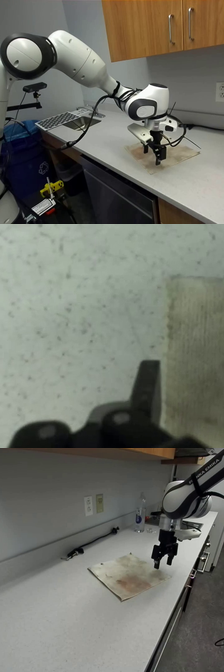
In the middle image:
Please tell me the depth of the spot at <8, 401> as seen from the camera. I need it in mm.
219
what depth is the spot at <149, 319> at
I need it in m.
0.203
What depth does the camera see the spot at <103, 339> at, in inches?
8.2
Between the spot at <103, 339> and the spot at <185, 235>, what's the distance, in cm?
6.2
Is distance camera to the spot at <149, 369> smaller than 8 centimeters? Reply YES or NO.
NO
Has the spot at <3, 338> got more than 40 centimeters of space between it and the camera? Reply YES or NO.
NO
